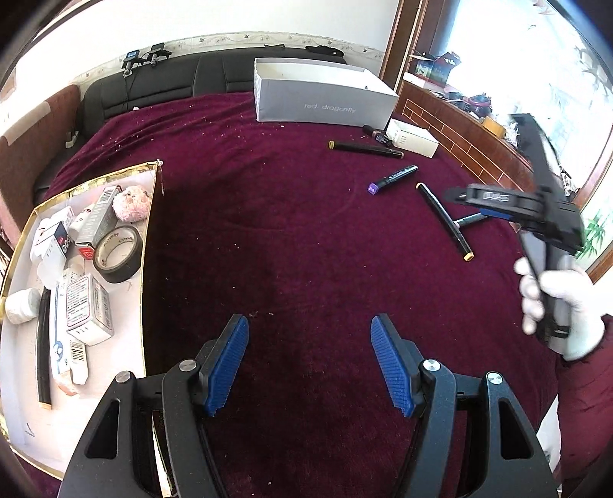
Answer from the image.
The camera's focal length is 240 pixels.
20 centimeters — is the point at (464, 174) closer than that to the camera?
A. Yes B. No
B
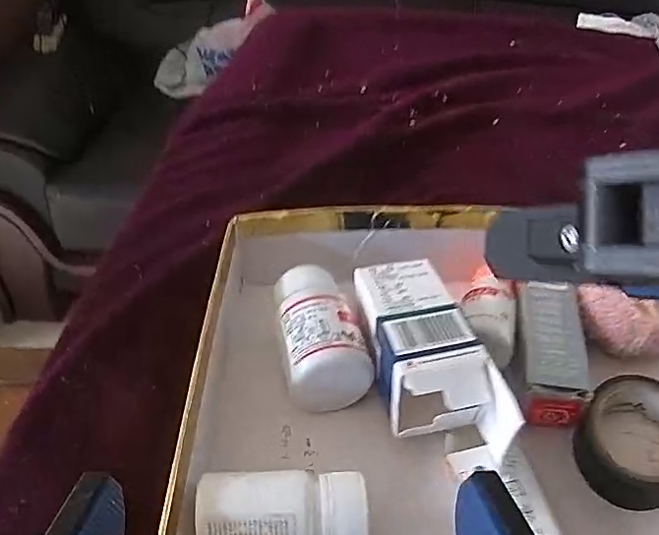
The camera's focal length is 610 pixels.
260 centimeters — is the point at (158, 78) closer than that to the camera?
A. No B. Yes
B
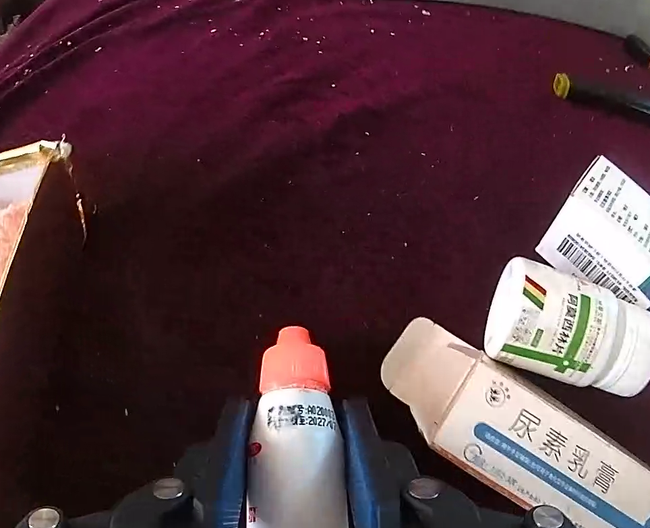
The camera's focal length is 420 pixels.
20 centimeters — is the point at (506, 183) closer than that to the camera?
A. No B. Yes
B
